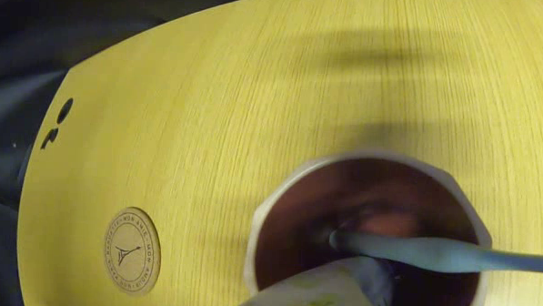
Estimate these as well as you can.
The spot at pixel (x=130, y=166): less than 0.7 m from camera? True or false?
true
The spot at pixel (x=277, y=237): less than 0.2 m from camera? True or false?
true
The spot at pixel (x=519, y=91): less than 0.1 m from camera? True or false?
false
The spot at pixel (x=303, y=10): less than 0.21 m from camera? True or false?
false
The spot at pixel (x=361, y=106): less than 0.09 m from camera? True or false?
false
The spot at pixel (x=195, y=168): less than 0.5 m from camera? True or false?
true
